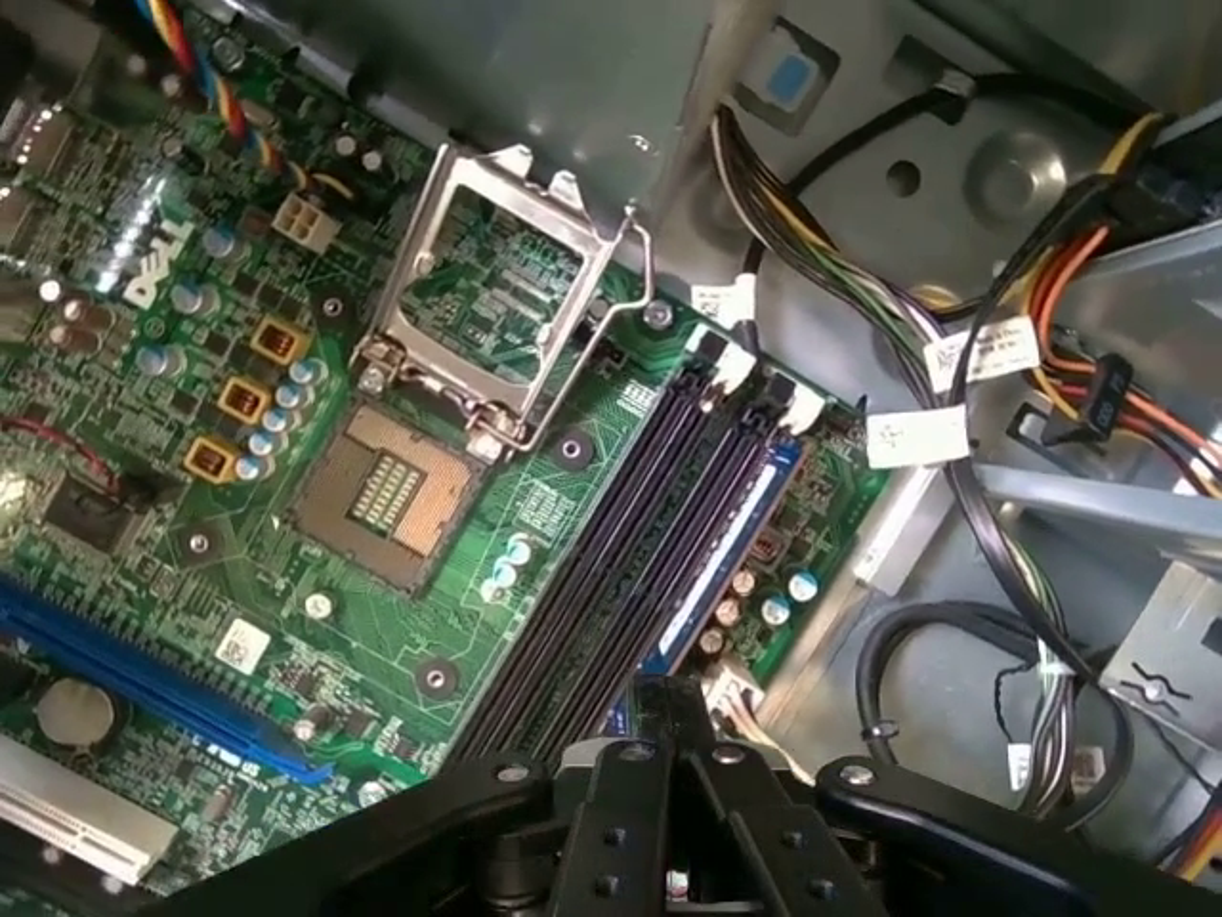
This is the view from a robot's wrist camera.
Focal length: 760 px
The estimated width of the open processor socket near (x=390, y=490) is 1.6 inches.
From the viewpoint of this photo, the open processor socket near (x=390, y=490) is 8.1 inches away.
From the viewpoint of this photo, the ram near (x=739, y=535) is 7.3 inches away.
The estimated distance from the open processor socket near (x=390, y=490) to the ram near (x=739, y=535) is 3.7 inches.
